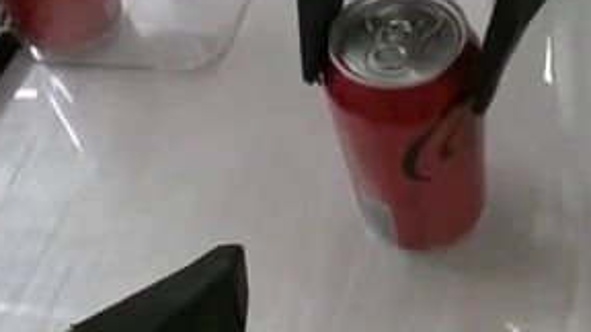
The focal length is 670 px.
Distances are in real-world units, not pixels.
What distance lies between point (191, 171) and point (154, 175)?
2.2cm

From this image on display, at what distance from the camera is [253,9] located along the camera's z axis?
0.485 metres

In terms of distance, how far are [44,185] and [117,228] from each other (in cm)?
6.3

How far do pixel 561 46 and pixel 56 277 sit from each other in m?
0.325

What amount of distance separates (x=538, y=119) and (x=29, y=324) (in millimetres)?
295

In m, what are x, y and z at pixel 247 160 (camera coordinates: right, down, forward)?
(-0.027, -0.003, 0.399)

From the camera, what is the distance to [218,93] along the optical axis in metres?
0.438

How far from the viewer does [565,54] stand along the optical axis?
1.309 feet

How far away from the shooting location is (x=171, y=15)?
495 mm

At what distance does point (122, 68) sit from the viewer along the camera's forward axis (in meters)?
0.470

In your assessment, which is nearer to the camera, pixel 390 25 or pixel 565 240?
pixel 390 25

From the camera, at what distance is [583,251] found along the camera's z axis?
316 mm

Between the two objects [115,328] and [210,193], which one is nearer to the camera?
[115,328]

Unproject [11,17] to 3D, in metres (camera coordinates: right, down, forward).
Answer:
(-0.177, -0.094, 0.452)

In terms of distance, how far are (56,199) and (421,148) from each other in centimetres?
23.9

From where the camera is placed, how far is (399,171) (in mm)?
274

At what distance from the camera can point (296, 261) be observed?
350 mm

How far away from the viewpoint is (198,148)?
0.412 meters

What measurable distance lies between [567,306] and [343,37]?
166 millimetres

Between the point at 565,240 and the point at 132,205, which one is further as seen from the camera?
the point at 132,205

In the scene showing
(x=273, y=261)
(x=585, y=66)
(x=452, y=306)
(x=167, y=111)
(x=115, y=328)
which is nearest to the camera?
(x=115, y=328)

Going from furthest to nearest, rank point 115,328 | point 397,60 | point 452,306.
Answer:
point 452,306 > point 397,60 > point 115,328

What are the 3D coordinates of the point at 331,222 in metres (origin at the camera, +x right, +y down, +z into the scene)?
(0.020, 0.030, 0.360)
